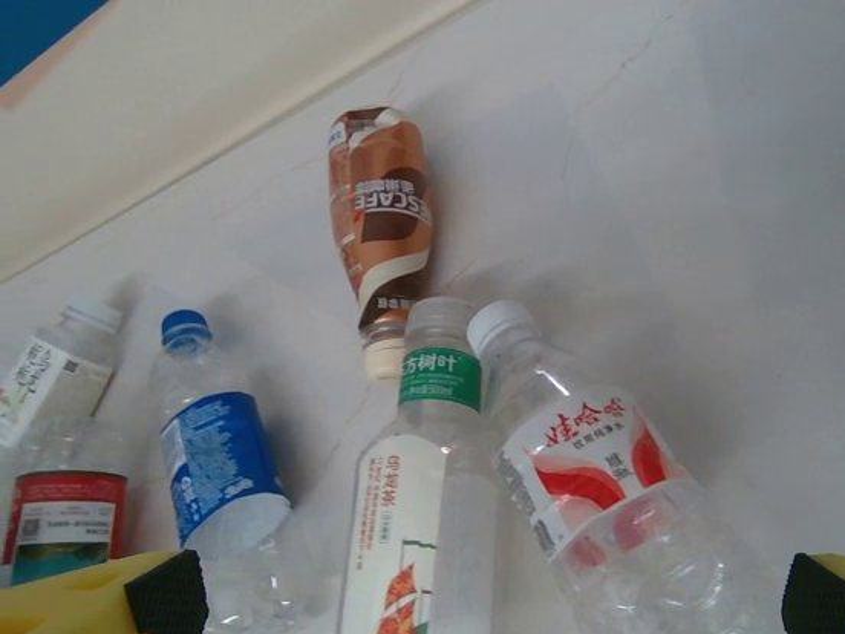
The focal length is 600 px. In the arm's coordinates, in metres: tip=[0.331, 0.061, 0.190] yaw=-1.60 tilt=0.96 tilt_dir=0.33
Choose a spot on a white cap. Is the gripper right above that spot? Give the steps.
White cap: pixel (501, 314)
Going straight down, the gripper lands at: (670, 605)
Offset right in the picture ≈ -0.063 m
Offset up in the picture ≈ 0.125 m
Picture right, in the arm's axes = (cos(yaw), sin(yaw)) = (cos(-1.60), sin(-1.60)) = (-0.029, -1.000)
Picture up, in the arm's axes = (-sin(yaw), cos(yaw)) = (1.000, -0.029)
Move = offset right × picture right + offset up × picture up = -0.063 × (-0.029, -1.000) + 0.125 × (1.000, -0.029) = (0.127, 0.059) m
Goal = tip + move = (0.331, 0.061) + (0.127, 0.059) = (0.458, 0.120) m
Distance to move = √(0.127² + 0.059²) = 0.140 m
Lined up (within 0.02 m)? 0.140 ≥ 0.02, so no
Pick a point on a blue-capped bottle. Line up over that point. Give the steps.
Blue-capped bottle: pixel (230, 498)
Going straight down, the gripper lands at: (670, 605)
Offset right in the picture ≈ -0.218 m
Offset up in the picture ≈ 0.053 m
Picture right, in the arm's axes = (cos(yaw), sin(yaw)) = (cos(-1.60), sin(-1.60)) = (-0.029, -1.000)
Picture up, in the arm's axes = (-sin(yaw), cos(yaw)) = (1.000, -0.029)
Move = offset right × picture right + offset up × picture up = -0.218 × (-0.029, -1.000) + 0.053 × (1.000, -0.029) = (0.059, 0.216) m
Goal = tip + move = (0.331, 0.061) + (0.059, 0.216) = (0.390, 0.277) m
Distance to move = √(0.059² + 0.216²) = 0.224 m
Lined up before the move (within 0.02 m)? 0.224 ≥ 0.02, so no
